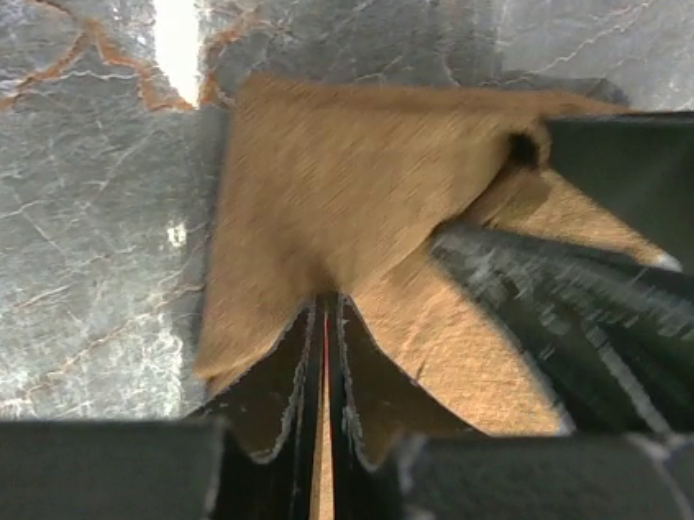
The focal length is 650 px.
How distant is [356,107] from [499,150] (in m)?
0.04

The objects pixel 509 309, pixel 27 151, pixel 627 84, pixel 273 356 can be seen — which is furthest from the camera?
pixel 627 84

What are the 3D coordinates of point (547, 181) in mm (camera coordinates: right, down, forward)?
(58, -23, 188)

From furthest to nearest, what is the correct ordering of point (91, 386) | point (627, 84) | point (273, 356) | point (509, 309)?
point (627, 84) → point (91, 386) → point (509, 309) → point (273, 356)

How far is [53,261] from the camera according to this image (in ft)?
0.47

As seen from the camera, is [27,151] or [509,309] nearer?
[27,151]

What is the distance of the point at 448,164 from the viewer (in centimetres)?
16.6

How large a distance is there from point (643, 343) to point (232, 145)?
0.10 metres

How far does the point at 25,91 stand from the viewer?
12.0cm

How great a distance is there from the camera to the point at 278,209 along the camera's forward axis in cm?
15.9

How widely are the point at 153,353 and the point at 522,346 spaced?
0.09m

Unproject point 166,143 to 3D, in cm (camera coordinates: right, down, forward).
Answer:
(-4.0, -2.6, 13.9)

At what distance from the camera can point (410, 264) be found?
0.598 ft

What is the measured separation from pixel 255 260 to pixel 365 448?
10.2 cm

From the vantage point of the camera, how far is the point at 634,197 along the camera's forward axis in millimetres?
164

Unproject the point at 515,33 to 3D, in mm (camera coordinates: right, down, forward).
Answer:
(45, -60, 169)

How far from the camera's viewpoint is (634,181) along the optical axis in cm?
16.2

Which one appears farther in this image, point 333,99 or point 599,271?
point 333,99

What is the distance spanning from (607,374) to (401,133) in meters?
0.07

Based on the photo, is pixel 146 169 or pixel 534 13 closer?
pixel 146 169

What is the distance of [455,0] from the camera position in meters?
0.15

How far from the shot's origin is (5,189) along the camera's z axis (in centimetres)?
12.8

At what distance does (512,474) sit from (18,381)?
0.501ft
